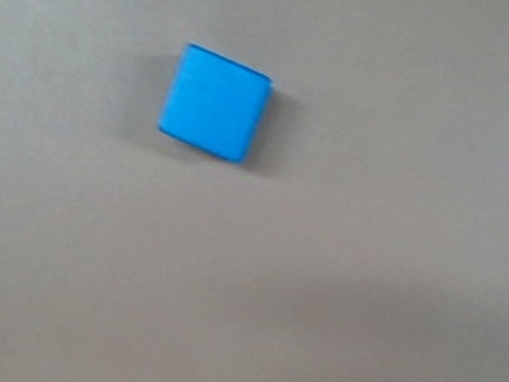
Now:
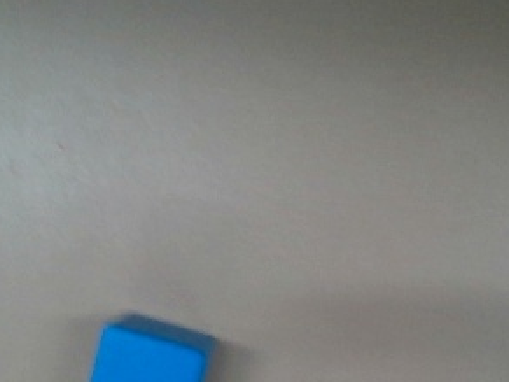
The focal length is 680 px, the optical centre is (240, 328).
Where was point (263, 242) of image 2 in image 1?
[326, 2]
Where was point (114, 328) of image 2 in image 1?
[194, 48]
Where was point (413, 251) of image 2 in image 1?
[456, 28]
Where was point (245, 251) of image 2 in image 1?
[309, 8]
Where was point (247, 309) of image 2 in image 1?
[303, 63]
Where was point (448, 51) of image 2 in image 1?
out of view
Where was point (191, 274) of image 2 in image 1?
[258, 24]
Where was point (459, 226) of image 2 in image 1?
[499, 10]
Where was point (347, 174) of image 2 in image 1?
out of view
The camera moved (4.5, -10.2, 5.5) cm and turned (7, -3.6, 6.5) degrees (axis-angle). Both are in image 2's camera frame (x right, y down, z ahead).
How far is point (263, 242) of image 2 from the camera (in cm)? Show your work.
Match in image 1: (326, 2)
Lens distortion: small
With the camera's turn undone = (326, 2) rotated by (-7, 3.6, -6.5) degrees = (333, 87)
Parallax in y = 87 - 242 = -155 px
Pixels from centre = 87 - 328 = -241 px
Depth = (focal length * move down - pixels from centre * move ahead) / parallax = (680 * (-10.2) - (-241) * 5.5) / (-155) = (-6936 - (-1325.5)) / (-155) = -5610.5 / (-155) = 36.2 cm
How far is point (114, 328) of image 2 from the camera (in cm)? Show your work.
Match in image 1: (194, 48)
Lens distortion: small
With the camera's turn undone = (194, 48) rotated by (-7, 3.6, -6.5) degrees = (212, 146)
Parallax in y = 146 - 328 = -182 px
Pixels from centre = 146 - 328 = -182 px
Depth = (focal length * move down - pixels from centre * move ahead) / parallax = (680 * (-10.2) - (-182) * 5.5) / (-182) = (-6936 - (-1001)) / (-182) = -5935 / (-182) = 32.6 cm
